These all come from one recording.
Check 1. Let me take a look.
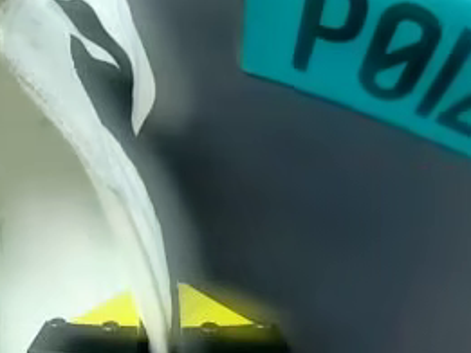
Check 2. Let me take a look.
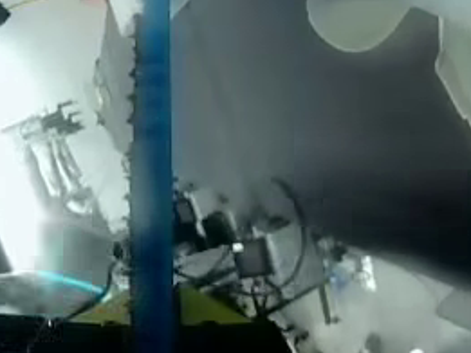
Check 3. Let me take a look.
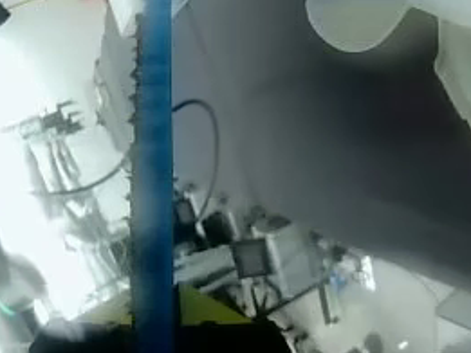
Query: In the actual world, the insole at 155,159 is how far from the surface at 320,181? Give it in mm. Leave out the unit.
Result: 402
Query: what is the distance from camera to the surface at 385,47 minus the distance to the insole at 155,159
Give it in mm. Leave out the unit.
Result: 199
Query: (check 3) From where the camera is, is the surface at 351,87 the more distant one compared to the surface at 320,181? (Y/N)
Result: N.
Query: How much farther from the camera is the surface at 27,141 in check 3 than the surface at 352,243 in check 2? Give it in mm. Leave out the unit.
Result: 1095
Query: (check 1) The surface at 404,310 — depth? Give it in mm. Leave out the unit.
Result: 262
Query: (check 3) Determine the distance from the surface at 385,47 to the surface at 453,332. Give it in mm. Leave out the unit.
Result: 956
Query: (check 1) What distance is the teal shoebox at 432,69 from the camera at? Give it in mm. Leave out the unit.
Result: 261
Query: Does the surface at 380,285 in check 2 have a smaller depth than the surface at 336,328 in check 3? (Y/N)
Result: Y.
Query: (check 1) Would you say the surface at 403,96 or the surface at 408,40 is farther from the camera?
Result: surface at 403,96
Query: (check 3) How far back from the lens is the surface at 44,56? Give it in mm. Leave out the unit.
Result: 4001
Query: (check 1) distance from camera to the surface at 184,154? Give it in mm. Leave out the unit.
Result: 308
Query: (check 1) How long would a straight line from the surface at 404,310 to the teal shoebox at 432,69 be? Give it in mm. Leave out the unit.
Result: 183
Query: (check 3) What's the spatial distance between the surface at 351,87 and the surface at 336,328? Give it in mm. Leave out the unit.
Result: 2393
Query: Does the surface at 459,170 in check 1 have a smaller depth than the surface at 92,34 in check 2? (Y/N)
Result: Y.
